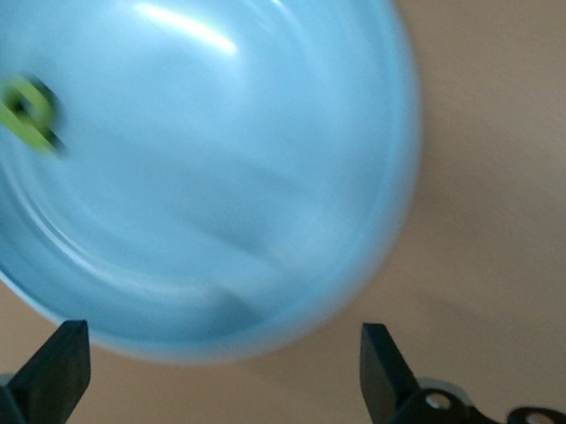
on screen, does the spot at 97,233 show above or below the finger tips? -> above
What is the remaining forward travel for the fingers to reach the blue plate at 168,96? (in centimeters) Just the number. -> 4.2
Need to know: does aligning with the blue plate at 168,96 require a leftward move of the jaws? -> yes
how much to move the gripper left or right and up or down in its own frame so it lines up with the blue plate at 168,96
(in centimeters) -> left: 2.6; up: 9.1
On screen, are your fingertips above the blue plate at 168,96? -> no
